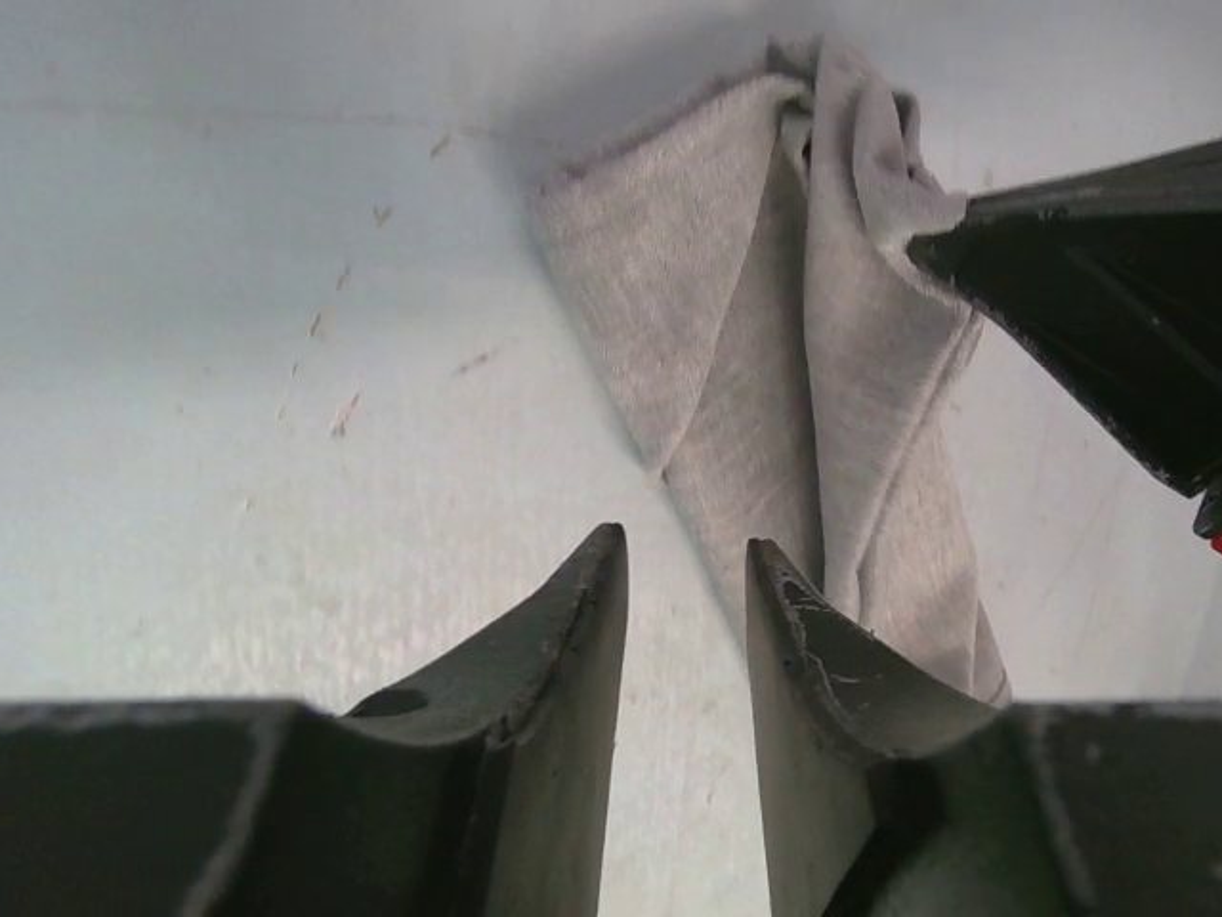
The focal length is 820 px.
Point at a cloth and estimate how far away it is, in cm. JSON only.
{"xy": [774, 335], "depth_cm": 22.8}
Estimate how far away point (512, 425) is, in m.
0.201
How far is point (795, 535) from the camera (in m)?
0.252
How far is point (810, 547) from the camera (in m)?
0.255
